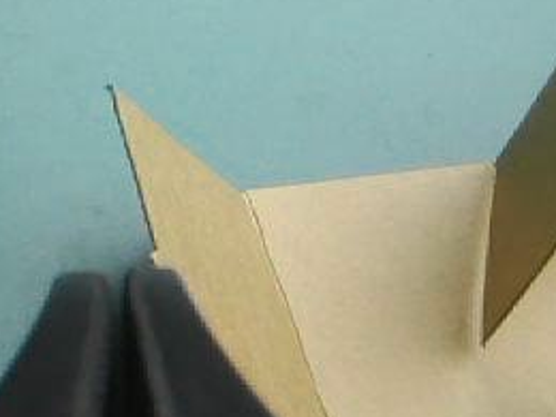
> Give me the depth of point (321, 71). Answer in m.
About 0.445 m from the camera.
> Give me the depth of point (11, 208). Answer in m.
About 0.372 m from the camera.
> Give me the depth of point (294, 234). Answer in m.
About 0.398 m from the camera.
